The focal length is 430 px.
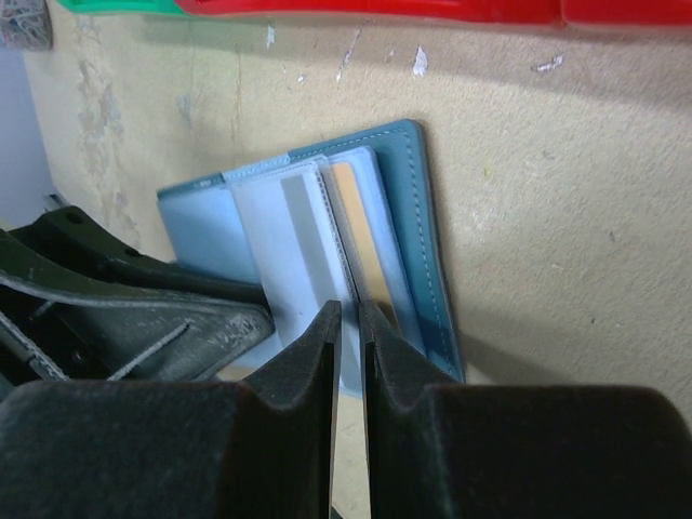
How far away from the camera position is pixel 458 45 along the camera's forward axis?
0.11 meters

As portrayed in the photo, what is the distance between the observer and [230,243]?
0.649ft

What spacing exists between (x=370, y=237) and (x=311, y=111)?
55mm

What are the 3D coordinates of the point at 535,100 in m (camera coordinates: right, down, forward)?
(0.044, -0.040, 0.101)

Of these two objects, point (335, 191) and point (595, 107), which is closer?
point (595, 107)

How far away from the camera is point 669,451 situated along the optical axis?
0.03 meters

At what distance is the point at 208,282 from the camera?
0.19m

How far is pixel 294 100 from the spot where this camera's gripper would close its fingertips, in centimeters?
8.2

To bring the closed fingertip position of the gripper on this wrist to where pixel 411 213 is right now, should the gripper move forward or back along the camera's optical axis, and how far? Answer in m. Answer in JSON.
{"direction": "back", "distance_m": 0.018}

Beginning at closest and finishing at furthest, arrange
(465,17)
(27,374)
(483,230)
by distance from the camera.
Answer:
(465,17)
(483,230)
(27,374)

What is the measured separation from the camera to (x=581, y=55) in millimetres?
92

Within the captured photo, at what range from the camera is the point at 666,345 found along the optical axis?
97 millimetres

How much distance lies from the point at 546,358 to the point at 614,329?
0.069 ft

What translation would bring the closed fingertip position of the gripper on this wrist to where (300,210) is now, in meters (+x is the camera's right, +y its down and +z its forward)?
(-0.018, -0.036, 0.003)

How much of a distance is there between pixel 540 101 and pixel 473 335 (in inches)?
2.80

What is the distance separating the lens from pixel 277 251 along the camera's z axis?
0.17 metres

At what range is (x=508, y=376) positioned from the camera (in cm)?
13.0

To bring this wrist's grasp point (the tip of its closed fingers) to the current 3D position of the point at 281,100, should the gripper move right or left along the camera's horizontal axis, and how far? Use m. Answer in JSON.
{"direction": "left", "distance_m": 0.027}

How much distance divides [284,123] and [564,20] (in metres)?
0.12

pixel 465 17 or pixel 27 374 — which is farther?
pixel 27 374

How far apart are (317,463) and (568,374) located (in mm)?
81

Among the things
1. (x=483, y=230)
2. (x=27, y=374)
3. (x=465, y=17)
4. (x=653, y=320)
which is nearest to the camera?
(x=465, y=17)

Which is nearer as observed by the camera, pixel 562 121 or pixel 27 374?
pixel 562 121

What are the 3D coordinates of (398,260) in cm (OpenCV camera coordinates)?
(1.4, -0.2, 13.7)

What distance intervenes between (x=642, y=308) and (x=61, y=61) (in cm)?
42.9

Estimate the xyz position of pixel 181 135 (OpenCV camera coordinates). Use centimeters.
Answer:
(-9.5, -7.2, 23.4)

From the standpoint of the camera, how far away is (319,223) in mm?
149
